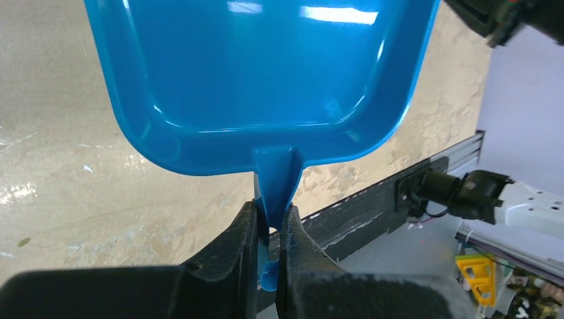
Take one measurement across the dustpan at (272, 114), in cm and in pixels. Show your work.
True size ≈ 11.3 cm
Endpoints: (115, 114), (404, 114)
Apparent size = 404 - 115 = 289 px
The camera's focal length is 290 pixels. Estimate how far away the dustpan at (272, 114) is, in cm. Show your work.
Distance from the camera = focal length * true size / apparent size = 290 * 11.3 / 289 = 11.3 cm
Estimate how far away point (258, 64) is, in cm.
11.9
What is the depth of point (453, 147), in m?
0.662
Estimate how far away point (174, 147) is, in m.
0.116
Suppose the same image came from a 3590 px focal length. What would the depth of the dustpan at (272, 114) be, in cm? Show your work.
Distance from the camera = focal length * true size / apparent size = 3590 * 11.3 / 289 = 140.4 cm
